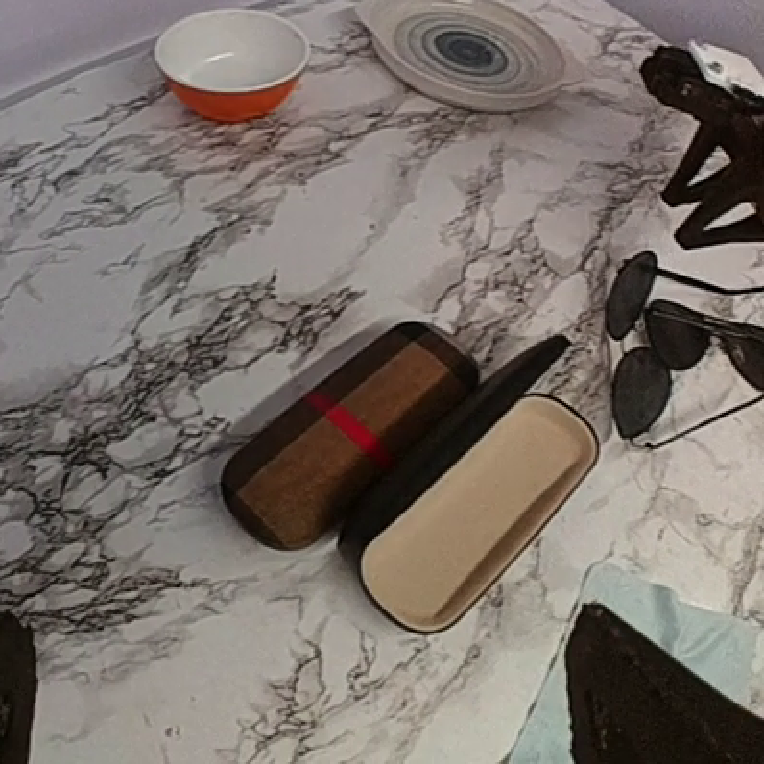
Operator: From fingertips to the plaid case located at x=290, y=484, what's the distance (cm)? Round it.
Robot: About 21 centimeters.
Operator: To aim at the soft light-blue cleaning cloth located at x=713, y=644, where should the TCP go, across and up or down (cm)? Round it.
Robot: Right 24 centimeters; down 20 centimeters.
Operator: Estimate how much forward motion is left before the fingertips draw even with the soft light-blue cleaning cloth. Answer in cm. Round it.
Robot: About 12 centimeters.
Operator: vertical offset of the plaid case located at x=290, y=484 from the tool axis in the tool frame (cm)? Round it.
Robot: Down 11 centimeters.
